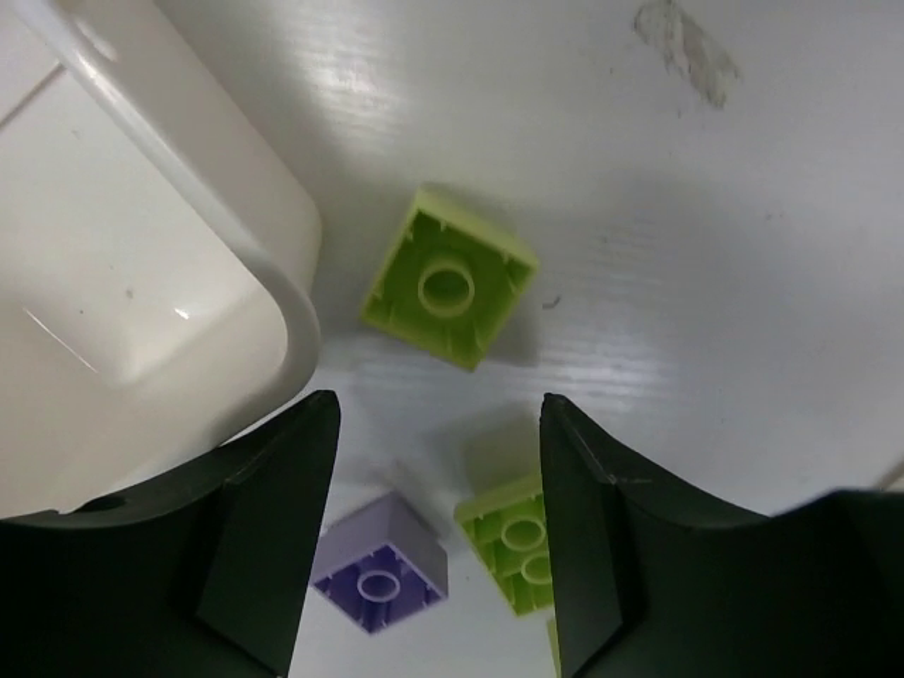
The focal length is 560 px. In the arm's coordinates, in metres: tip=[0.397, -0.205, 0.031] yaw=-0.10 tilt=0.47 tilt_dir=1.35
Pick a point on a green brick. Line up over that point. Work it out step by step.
Green brick: pixel (454, 278)
Where the gripper would land: (428, 380)
Offset right in the image ≈ 0.006 m
Offset up in the image ≈ 0.037 m
Image right, in the arm's axes = (cos(yaw), sin(yaw)) = (cos(-0.10), sin(-0.10)) = (0.995, -0.100)
Image up, in the arm's axes = (-sin(yaw), cos(yaw)) = (0.100, 0.995)
Move = offset right * image right + offset up * image up = 0.006 * (0.995, -0.100) + 0.037 * (0.100, 0.995) = (0.010, 0.036) m
Goal = tip + move = (0.397, -0.205) + (0.010, 0.036) = (0.407, -0.169) m
Distance to move = sqrt(0.010^2 + 0.036^2) = 0.037 m
Lined up to begin with (within 0.02 m)? 0.037 >= 0.02, so no
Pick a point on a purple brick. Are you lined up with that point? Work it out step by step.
Purple brick: pixel (382, 568)
Where the gripper would land: (428, 380)
Offset right in the image ≈ -0.016 m
Offset up in the image ≈ -0.055 m
Image right, in the arm's axes = (cos(yaw), sin(yaw)) = (cos(-0.10), sin(-0.10)) = (0.995, -0.100)
Image up, in the arm's axes = (-sin(yaw), cos(yaw)) = (0.100, 0.995)
Move = offset right * image right + offset up * image up = -0.016 * (0.995, -0.100) + (-0.055) * (0.100, 0.995) = (-0.021, -0.053) m
Goal = tip + move = (0.397, -0.205) + (-0.021, -0.053) = (0.376, -0.258) m
Distance to move = sqrt((-0.021)^2 + (-0.053)^2) = 0.057 m
Lined up (within 0.02 m)? 0.057 >= 0.02, so no
